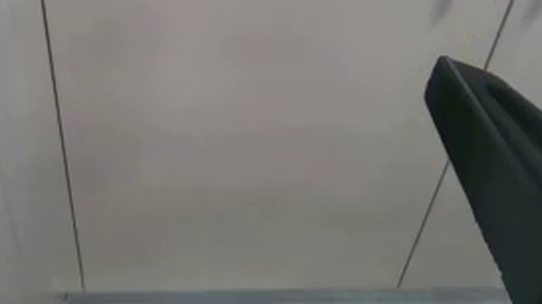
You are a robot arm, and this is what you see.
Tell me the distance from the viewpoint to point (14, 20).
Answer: 49.0 centimetres
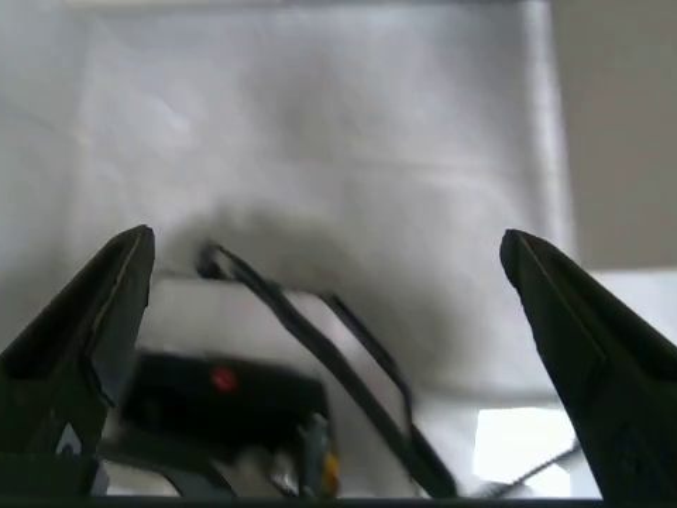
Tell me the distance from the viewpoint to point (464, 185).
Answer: 77.2 centimetres
